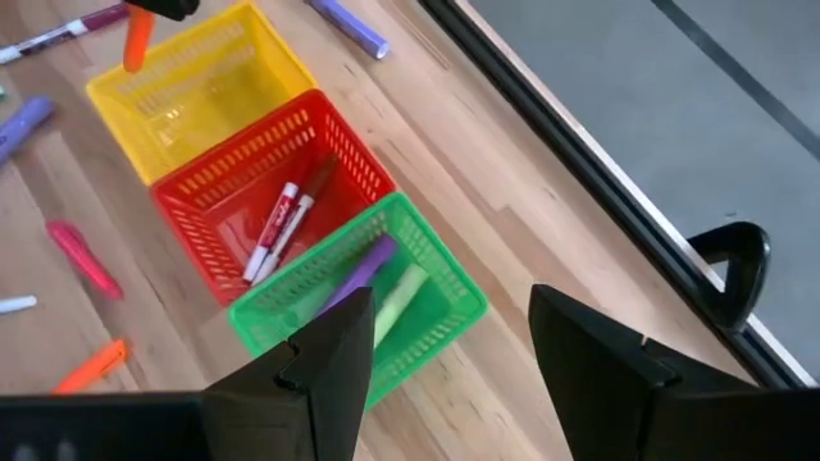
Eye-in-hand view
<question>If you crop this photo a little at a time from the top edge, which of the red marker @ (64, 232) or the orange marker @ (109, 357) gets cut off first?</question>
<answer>the red marker</answer>
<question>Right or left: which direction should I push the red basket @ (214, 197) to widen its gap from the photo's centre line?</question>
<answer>left</answer>
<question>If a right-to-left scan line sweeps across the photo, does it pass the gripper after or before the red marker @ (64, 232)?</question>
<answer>before</answer>
